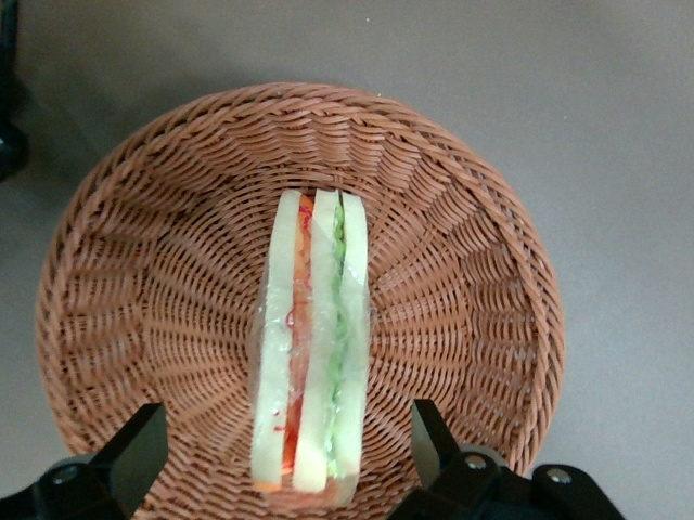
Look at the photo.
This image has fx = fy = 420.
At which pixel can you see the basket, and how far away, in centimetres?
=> (130, 248), 25.4 cm
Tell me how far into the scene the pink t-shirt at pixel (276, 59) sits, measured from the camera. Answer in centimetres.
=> pink t-shirt not visible
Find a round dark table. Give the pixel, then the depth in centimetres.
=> round dark table not visible
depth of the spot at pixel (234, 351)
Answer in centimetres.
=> 27.4 cm
